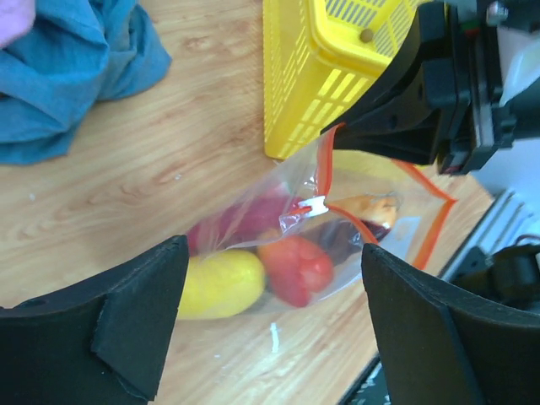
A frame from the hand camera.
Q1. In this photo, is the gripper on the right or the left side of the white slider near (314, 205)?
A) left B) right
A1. A) left

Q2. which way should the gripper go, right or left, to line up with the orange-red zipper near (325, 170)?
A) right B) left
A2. A) right

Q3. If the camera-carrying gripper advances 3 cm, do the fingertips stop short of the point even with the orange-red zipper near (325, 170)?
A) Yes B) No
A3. A) Yes

